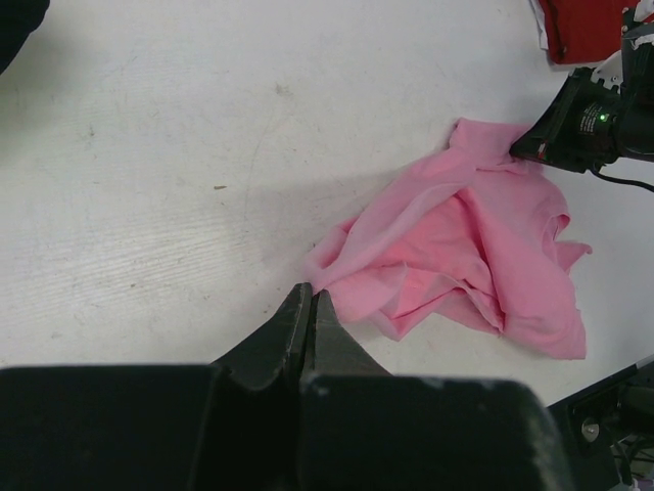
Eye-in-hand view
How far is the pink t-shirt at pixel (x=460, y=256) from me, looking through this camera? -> 0.438 meters.
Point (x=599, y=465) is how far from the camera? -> 0.522 meters.
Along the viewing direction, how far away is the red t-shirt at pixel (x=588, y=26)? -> 0.563 meters.
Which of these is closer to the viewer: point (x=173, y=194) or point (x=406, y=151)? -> Point (x=173, y=194).
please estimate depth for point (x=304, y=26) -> 0.456 meters.
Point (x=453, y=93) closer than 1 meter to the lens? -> Yes.
